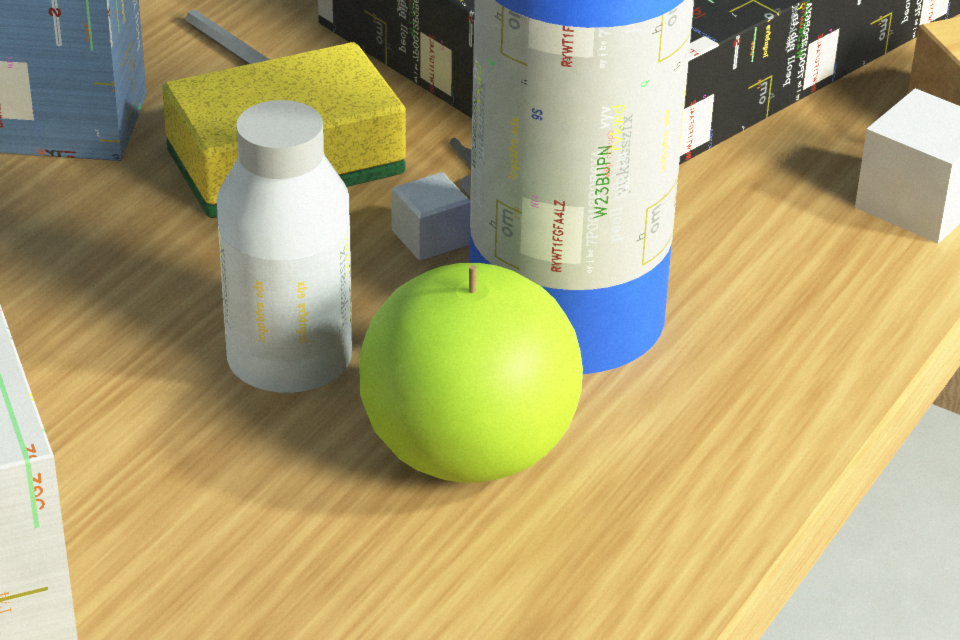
Question: how far point (x=822, y=240) from the bottle at (x=285, y=253)
Answer: Somewhere around 23.9 cm.

Question: Find the depth of the cube at (x=914, y=166).
Answer: Roughly 90.6 cm.

Question: closer one? the sponge at (x=305, y=78) / the bottle at (x=285, y=253)
Answer: The bottle is nearer the lens.

Question: Quick one: depth of the block at (x=431, y=216)?
Answer: Approximately 88.9 cm.

Question: farther from camera: point (x=10, y=580) or point (x=837, y=97)?
Answer: Point (x=837, y=97), by depth.

Question: How far away does point (x=688, y=108) sit from the point where this was shot?
Answer: 94.1 cm, roughly.

Question: I'm trying to tell which is farther from the camera, point (x=775, y=203) or point (x=337, y=209).
Answer: Point (x=775, y=203) sits farther back.

